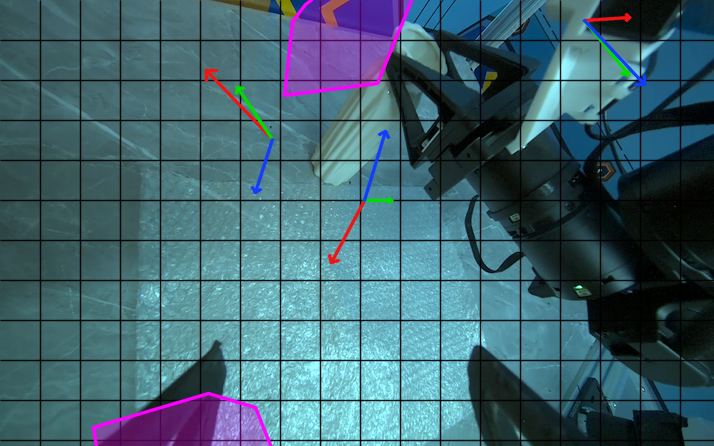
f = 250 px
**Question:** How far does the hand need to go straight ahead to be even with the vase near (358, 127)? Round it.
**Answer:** about 8 inches

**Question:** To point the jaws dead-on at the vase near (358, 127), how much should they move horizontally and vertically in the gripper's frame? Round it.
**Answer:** 0 inches to the right, 2 inches up

